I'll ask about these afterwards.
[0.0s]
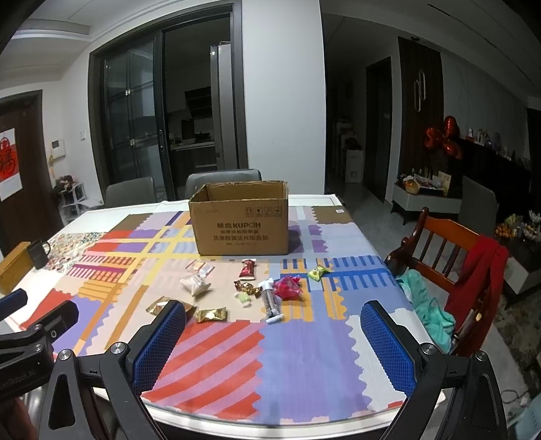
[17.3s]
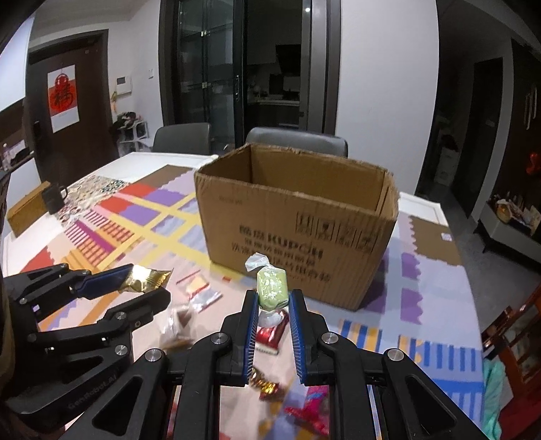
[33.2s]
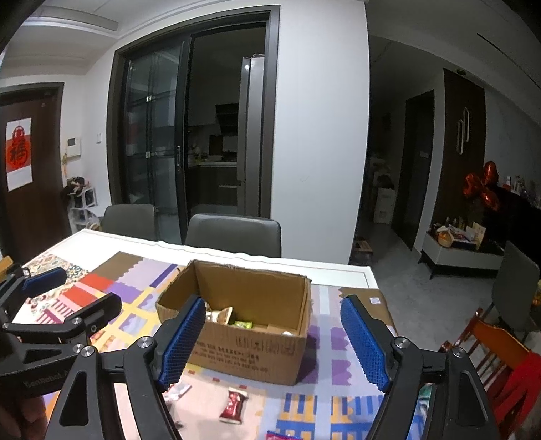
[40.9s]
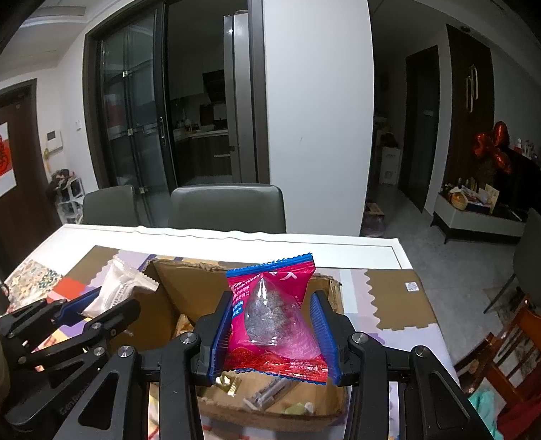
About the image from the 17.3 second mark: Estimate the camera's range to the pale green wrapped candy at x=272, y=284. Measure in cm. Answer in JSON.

{"estimate_cm": 12.3}

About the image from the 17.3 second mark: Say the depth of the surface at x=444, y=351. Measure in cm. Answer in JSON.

{"estimate_cm": 18.3}

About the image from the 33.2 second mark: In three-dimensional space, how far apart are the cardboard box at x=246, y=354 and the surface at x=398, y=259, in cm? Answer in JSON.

{"estimate_cm": 241.8}

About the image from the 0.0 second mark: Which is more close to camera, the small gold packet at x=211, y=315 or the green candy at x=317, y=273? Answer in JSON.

{"estimate": "small gold packet"}

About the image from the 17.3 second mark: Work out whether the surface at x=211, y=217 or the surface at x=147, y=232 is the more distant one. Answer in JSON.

{"estimate": "surface at x=147, y=232"}

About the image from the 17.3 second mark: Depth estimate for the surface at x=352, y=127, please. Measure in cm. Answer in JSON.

{"estimate_cm": 118.3}

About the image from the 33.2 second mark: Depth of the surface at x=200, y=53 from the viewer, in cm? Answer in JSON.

{"estimate_cm": 263.4}

